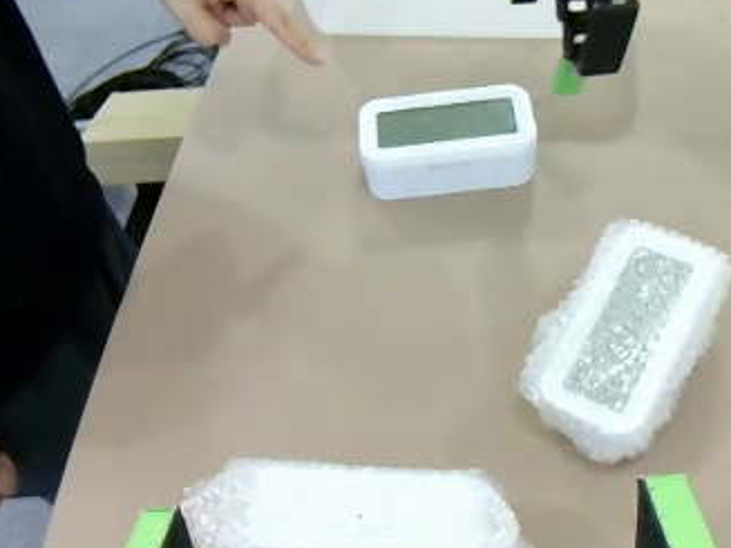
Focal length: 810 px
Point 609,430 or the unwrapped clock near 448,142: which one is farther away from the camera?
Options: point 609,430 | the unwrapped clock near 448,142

the unwrapped clock near 448,142

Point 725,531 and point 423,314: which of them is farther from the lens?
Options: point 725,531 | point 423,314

point 423,314

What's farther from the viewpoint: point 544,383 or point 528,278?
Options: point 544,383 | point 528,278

point 528,278

